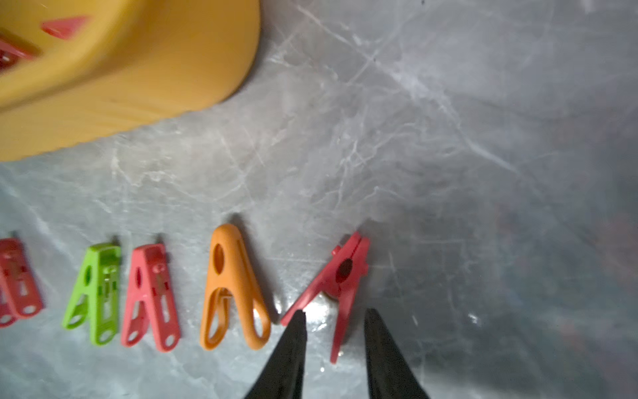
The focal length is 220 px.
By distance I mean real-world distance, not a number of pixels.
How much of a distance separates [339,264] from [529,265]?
0.079 m

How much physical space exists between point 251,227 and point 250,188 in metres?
0.020

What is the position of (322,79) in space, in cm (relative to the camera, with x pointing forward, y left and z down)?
(11.2, 0.2, -5.4)

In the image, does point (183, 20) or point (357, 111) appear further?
point (357, 111)

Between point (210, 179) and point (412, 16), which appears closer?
point (412, 16)

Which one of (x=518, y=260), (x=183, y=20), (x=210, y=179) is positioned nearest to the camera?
(x=183, y=20)

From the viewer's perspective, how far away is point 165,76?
0.082 metres

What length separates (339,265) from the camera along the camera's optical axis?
0.103 m

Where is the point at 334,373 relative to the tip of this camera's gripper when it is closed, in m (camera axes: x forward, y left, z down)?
(0.016, -0.003, 0.032)

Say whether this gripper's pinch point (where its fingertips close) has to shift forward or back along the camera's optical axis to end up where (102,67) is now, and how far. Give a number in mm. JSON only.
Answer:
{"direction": "back", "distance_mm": 31}

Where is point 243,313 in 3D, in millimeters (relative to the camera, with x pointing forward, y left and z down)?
(102, 38, 51)

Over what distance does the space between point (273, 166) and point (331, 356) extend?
92mm

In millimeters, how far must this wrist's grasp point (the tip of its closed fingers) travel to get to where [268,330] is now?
37

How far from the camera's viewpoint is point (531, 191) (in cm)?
9.3

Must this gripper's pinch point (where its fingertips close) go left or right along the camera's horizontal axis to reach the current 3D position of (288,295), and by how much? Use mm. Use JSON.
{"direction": "left", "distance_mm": 20}

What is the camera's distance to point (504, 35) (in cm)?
9.4

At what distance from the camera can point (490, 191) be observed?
0.096 metres

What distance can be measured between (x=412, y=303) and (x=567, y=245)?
65mm

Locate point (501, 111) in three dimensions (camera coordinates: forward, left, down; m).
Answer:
(0.095, -0.074, -0.033)

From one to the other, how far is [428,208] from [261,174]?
84 mm

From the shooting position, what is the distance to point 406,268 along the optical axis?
10.4cm

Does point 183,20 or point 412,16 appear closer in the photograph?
point 183,20

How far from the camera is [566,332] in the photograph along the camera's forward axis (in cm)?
9.0

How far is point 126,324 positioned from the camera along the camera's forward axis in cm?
12.5

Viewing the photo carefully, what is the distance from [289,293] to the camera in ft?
0.381

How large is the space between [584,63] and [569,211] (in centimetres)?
5.5

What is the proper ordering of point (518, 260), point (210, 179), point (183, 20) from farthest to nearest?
point (210, 179) > point (518, 260) > point (183, 20)
